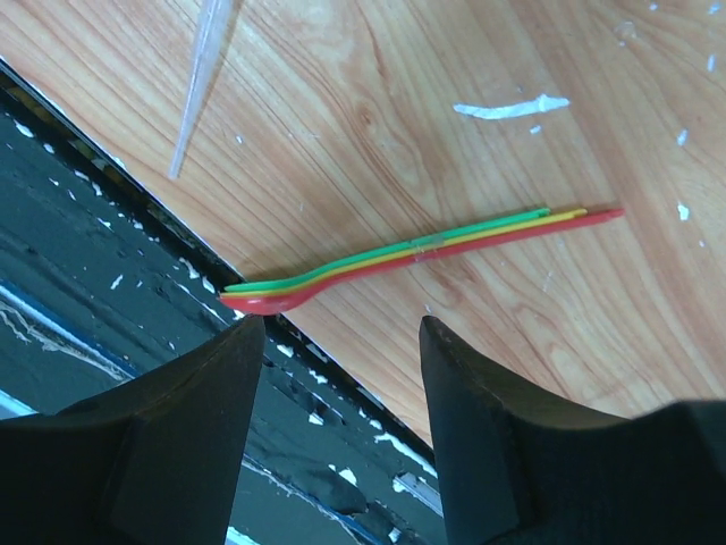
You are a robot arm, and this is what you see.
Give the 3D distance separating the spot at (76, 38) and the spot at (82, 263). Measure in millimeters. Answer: 81 millimetres.
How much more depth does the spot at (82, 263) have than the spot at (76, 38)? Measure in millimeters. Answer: 39 millimetres.
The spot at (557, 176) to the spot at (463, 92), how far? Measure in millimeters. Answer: 42 millimetres.
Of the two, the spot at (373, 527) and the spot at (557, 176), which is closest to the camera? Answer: The spot at (557, 176).
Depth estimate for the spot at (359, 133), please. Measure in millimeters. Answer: 140 millimetres.
